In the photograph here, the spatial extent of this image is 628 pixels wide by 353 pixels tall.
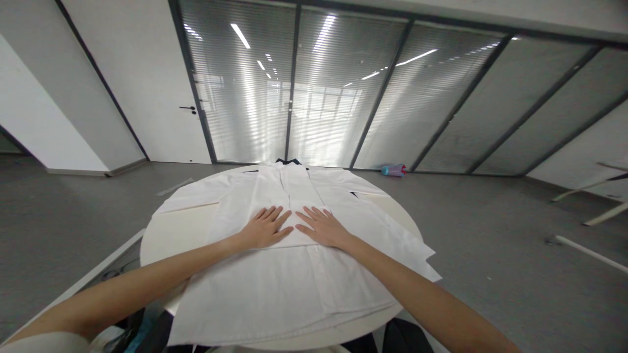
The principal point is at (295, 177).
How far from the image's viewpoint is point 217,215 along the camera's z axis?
1.499 feet

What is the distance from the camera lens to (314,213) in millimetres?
461

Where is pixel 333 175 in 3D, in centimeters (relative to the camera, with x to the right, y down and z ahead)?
(18.1, -1.0, 73.7)

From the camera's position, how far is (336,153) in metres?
6.491

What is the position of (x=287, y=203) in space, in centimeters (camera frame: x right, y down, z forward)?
(-2.7, 11.4, 50.3)

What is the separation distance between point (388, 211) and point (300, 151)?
4.982 meters

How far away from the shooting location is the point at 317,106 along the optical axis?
6.834 m

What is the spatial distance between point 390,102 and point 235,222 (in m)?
3.933

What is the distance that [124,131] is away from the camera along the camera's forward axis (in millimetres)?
2074

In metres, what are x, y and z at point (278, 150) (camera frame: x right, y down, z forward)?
(-0.598, -1.205, 5.354)

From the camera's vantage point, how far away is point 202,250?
30.4cm

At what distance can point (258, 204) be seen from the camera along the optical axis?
49.5cm

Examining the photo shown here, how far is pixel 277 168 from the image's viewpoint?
0.724 metres

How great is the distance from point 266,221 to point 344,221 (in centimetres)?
22.4

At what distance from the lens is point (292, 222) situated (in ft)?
1.363
